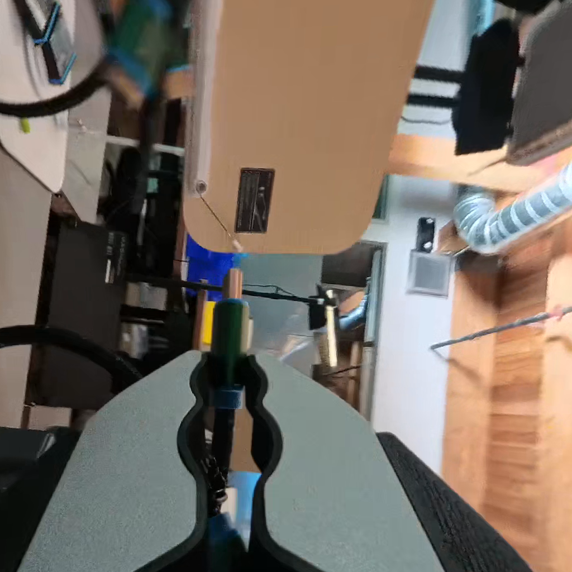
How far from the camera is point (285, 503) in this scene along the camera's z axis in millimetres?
73

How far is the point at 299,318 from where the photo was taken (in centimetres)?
435.4

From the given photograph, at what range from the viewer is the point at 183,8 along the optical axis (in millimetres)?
189

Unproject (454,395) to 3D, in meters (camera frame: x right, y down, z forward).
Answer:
(1.481, 1.029, 4.116)

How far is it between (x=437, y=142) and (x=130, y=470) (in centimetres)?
339.6

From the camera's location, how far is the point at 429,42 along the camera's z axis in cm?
477.0

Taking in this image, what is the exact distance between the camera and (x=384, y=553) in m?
0.07

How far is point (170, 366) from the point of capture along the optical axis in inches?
4.45

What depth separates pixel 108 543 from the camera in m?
0.06

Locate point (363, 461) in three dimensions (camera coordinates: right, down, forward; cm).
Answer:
(1.5, 3.5, 8.5)

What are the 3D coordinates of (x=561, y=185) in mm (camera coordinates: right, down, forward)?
(1400, -458, 2711)

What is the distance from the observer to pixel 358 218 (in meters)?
0.60

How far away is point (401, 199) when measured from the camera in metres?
4.57
